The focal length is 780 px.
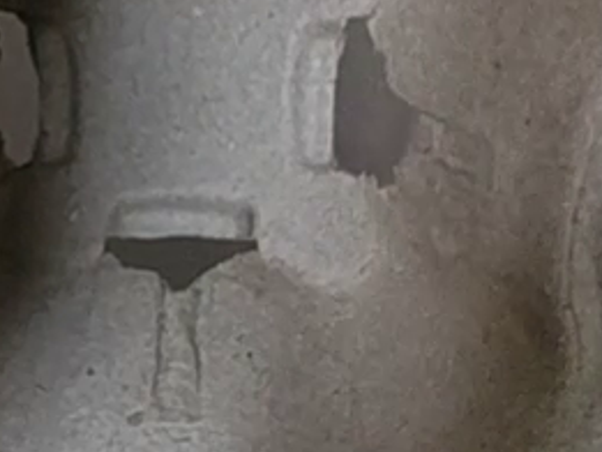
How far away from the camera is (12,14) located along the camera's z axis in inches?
3.50

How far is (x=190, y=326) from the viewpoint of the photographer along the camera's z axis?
0.313ft

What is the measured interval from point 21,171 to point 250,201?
0.098 feet

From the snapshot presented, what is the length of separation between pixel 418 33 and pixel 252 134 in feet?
0.08

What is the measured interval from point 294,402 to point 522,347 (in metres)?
0.03

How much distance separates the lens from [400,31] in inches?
3.68

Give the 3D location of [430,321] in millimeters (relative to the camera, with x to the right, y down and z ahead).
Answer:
(16, 12, 96)

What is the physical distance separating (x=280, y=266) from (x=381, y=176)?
0.70 inches

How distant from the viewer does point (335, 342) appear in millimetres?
97

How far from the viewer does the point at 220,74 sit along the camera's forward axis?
0.10m

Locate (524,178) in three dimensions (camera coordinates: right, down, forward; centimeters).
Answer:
(2.4, -0.5, 8.3)

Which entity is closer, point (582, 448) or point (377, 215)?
point (582, 448)

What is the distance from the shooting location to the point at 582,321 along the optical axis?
0.08m

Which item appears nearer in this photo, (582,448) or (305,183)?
(582,448)

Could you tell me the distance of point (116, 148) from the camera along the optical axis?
98mm

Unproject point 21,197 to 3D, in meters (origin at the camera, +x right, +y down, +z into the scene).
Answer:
(-0.036, -0.004, 0.096)

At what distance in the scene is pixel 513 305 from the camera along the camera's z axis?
8.7 cm

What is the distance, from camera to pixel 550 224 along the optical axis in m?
0.08

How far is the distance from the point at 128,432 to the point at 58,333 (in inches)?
0.64

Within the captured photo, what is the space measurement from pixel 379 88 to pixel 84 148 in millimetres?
39
